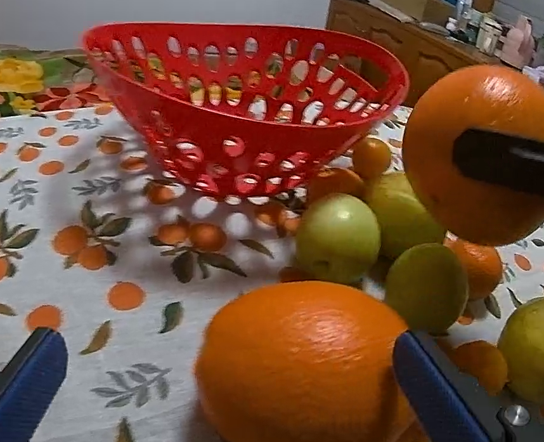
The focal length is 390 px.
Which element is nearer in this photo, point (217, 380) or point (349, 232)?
point (217, 380)

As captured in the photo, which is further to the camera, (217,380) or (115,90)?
(115,90)

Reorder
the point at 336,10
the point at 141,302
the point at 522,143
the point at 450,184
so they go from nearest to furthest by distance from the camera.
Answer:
the point at 522,143, the point at 450,184, the point at 141,302, the point at 336,10

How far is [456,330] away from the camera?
224mm

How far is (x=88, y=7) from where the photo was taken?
1.66 metres

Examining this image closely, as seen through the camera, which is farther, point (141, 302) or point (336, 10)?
point (336, 10)

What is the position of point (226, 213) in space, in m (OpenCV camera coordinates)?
(-0.032, -0.005, 0.272)

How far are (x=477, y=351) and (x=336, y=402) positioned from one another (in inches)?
4.44

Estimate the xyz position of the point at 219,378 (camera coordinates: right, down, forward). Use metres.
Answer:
(-0.017, 0.054, 0.125)

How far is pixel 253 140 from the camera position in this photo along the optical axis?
20.3 cm

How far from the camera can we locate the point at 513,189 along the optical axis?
0.12 meters

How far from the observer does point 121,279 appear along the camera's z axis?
0.21 m

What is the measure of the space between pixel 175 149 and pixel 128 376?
133 mm

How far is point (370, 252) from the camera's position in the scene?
22.1 cm

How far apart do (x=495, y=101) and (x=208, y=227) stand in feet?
0.62

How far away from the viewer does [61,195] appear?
255mm

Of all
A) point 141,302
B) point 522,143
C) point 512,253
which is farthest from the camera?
point 512,253

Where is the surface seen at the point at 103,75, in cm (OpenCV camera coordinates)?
(-9.6, -8.5, 19.8)

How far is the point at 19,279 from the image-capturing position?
0.19m

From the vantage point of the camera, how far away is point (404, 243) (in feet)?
0.76

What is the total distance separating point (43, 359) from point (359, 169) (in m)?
0.29

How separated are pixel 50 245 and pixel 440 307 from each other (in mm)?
233

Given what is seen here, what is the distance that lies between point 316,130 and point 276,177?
0.06 meters
